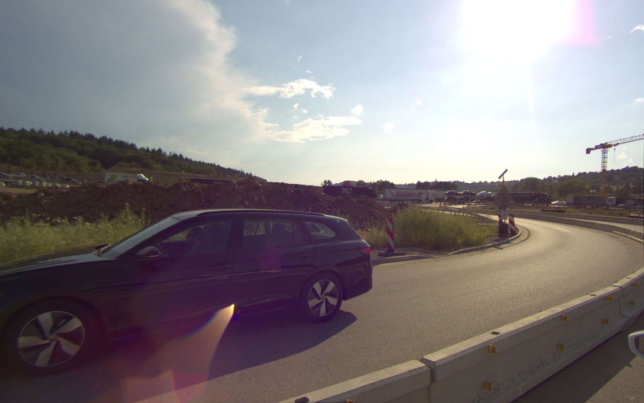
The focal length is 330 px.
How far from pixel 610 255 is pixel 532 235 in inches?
269

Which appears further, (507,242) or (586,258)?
(507,242)

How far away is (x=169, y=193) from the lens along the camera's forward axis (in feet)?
55.6

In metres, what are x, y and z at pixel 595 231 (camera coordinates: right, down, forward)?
(16.61, 1.64, 20.27)

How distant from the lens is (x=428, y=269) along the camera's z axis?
8.19 m

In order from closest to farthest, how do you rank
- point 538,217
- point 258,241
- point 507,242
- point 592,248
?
point 258,241
point 592,248
point 507,242
point 538,217

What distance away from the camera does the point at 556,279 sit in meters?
7.09

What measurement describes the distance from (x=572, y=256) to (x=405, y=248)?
528 cm

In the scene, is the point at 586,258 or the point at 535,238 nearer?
the point at 586,258

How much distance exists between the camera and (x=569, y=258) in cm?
1017

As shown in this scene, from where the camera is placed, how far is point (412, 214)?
13.3 metres

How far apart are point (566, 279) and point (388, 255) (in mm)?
4576

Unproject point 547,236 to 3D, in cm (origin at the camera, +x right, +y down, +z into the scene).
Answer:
(1153, 164, 1707)

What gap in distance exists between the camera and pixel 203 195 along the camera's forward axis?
1740 centimetres

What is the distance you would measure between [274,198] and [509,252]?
12.1 meters

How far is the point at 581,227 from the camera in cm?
2370

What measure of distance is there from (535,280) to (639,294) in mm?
1726

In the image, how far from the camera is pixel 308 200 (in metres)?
18.9

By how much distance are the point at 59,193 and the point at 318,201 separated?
13332 millimetres

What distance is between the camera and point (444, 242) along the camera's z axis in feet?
44.8

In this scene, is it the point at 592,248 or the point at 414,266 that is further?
the point at 592,248

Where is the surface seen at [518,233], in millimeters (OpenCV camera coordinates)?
(10977, 1626, 18678)

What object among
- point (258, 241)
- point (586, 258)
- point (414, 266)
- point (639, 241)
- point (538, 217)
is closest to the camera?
point (258, 241)
